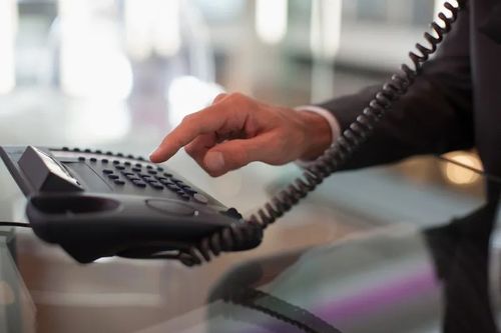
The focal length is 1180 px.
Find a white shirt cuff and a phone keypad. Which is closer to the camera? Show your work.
White shirt cuff: at (329, 120), depth ≈ 144.4 cm
Phone keypad: at (139, 174), depth ≈ 121.7 cm
Depths: 121.7 < 144.4
Closer to the camera: phone keypad
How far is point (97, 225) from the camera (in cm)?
103.0
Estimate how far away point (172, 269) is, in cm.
118.9
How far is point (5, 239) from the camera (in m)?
1.278
